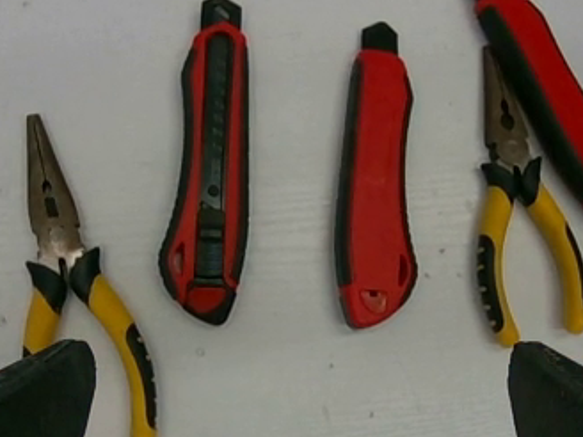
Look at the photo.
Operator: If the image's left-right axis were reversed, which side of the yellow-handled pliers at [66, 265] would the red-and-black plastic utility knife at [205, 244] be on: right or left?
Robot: Left
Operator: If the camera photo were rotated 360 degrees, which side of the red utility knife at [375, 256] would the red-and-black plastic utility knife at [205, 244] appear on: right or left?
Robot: Left
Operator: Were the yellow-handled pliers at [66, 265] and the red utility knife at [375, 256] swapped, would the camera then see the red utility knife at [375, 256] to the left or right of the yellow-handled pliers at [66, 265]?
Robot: Left
